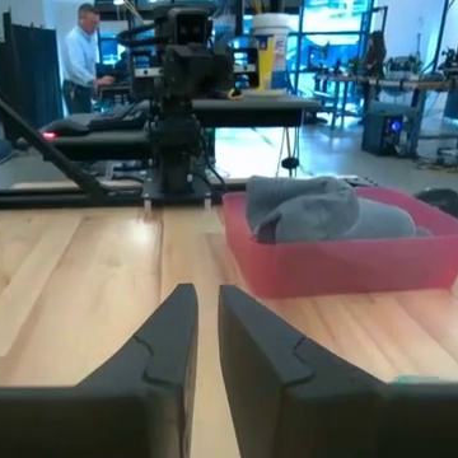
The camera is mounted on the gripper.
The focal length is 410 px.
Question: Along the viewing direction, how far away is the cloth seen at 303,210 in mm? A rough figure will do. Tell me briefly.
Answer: The cloth seen at 303,210 sits 423 mm from the camera.

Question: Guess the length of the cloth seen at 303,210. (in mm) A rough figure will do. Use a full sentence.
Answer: Along its longest axis, the cloth seen at 303,210 measures 181 mm.

